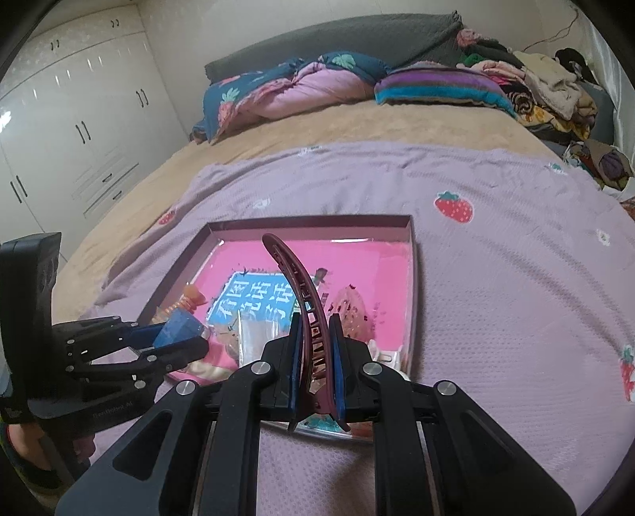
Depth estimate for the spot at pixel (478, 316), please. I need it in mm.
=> Approximately 184 millimeters.
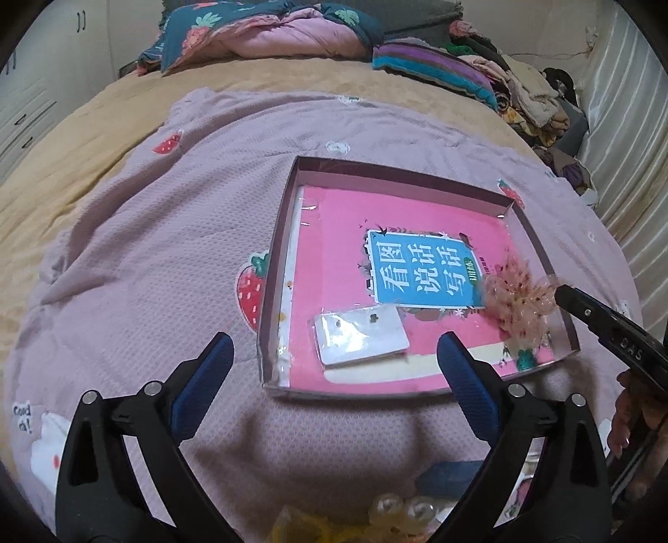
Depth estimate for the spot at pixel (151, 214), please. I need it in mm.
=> Approximately 213 millimeters.
